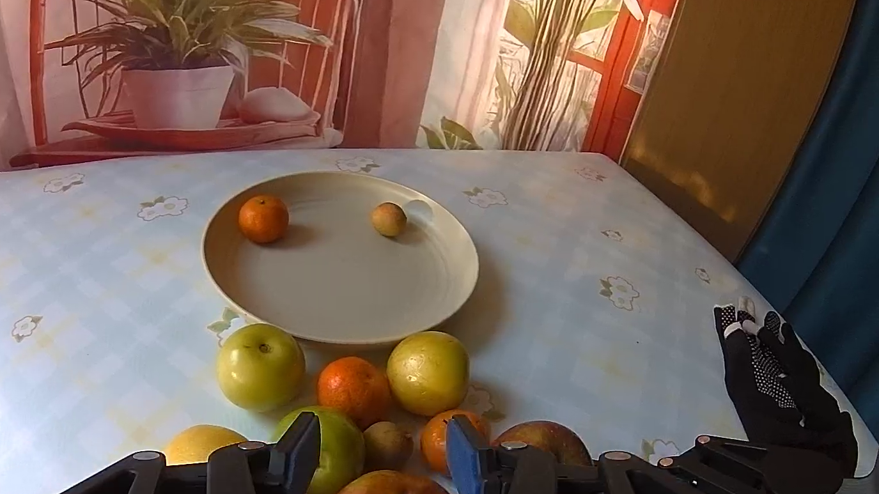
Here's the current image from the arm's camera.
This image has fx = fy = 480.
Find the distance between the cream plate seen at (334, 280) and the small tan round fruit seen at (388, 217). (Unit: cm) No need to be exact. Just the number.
7
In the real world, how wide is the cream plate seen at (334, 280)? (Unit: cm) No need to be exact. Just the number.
19
